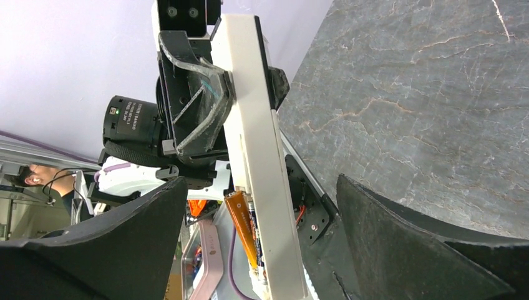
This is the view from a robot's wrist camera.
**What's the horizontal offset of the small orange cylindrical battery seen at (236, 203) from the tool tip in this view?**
left by 0.014 metres

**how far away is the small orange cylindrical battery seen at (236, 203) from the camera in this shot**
0.149 metres

